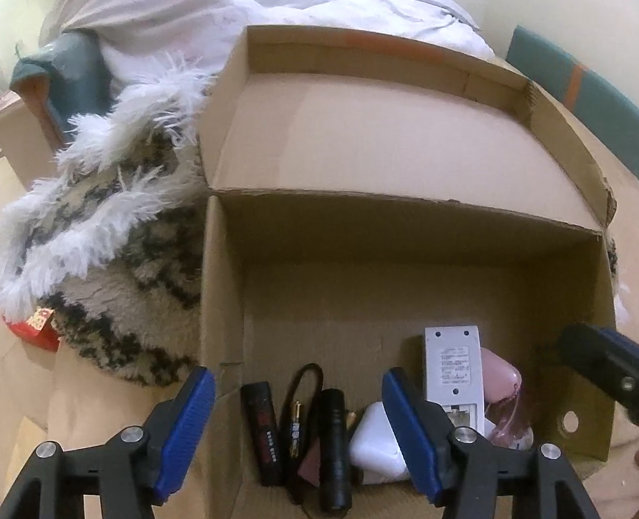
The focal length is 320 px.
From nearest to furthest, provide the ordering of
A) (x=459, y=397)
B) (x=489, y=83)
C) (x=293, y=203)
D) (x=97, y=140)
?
1. (x=293, y=203)
2. (x=459, y=397)
3. (x=97, y=140)
4. (x=489, y=83)

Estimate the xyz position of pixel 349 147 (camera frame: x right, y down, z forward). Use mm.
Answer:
(18, -66, 177)

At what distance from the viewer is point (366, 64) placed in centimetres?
25.3

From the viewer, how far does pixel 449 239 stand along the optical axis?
20.6 centimetres

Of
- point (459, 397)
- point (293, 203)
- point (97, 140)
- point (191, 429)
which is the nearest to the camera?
point (191, 429)

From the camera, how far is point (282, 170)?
15.9 centimetres

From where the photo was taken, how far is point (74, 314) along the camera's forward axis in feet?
0.58

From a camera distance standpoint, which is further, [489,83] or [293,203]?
[489,83]

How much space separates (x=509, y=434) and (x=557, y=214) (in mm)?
177

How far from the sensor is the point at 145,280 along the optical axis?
7.58 inches

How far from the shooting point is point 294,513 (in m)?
0.15

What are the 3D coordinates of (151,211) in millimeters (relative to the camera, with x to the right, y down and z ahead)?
(-110, -34, 188)

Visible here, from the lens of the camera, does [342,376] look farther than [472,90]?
No

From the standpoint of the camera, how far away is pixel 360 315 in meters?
0.24

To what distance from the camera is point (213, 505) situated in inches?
4.22

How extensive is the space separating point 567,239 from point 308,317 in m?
0.22

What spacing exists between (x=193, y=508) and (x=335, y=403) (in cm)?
13.7

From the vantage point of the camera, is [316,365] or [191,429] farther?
[316,365]

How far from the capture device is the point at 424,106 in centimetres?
23.2

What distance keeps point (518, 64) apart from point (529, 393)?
1493mm

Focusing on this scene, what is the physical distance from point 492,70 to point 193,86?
282 mm

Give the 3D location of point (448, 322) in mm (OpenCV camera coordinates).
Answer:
(109, 50, 247)

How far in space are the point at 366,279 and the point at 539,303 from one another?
0.587 feet
